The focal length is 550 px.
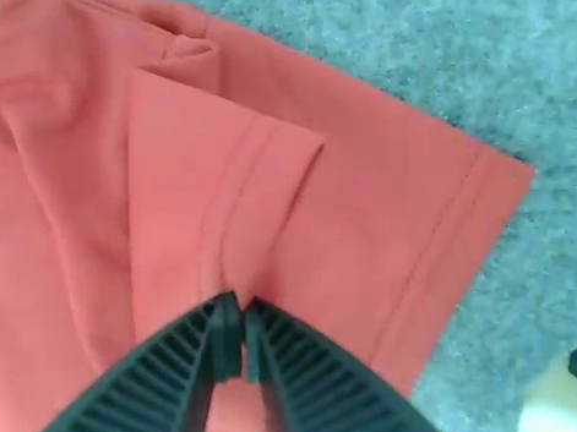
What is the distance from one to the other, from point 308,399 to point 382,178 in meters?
0.08

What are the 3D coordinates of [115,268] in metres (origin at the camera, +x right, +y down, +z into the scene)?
(-0.053, 0.016, 0.169)

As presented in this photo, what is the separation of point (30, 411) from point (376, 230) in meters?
0.12

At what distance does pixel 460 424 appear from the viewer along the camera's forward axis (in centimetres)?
19.3

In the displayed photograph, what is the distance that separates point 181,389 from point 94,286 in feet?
0.26

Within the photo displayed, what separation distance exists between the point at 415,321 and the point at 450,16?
9.1cm

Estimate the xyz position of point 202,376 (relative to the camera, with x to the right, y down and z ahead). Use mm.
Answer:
(-17, 32, 109)

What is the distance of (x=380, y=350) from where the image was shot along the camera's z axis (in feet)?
0.54

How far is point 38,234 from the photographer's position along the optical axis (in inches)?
6.78

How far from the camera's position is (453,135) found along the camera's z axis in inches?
6.45

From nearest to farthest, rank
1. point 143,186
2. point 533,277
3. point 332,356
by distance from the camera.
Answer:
point 332,356
point 143,186
point 533,277

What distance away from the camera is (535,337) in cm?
18.4

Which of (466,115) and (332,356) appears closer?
(332,356)

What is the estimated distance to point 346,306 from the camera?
0.526ft

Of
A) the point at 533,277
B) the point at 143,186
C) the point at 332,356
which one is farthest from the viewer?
the point at 533,277

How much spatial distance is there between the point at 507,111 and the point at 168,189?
0.10 meters

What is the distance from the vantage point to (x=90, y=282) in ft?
0.55

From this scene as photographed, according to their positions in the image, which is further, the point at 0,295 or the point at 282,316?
the point at 0,295

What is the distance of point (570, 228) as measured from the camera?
0.18 m

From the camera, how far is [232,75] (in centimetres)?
16.3

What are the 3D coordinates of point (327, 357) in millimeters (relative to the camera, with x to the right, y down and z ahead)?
(8, 27, 107)
